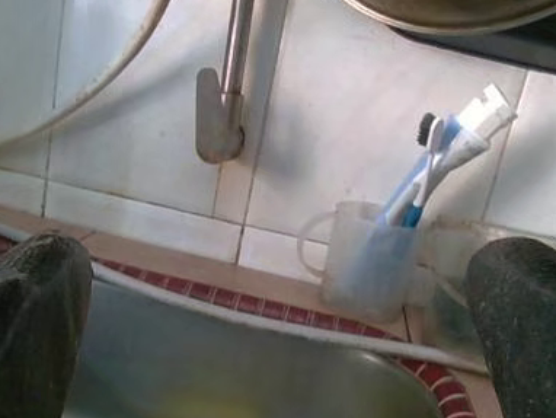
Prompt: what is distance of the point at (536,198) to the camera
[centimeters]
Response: 47.7 cm

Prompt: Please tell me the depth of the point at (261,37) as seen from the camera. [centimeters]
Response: 47.6 cm

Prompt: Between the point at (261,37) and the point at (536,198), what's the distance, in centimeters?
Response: 25.2 cm

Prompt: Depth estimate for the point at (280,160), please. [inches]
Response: 19.5 in

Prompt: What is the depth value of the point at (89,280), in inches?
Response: 3.8 in

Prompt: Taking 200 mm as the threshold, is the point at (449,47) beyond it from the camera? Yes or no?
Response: Yes

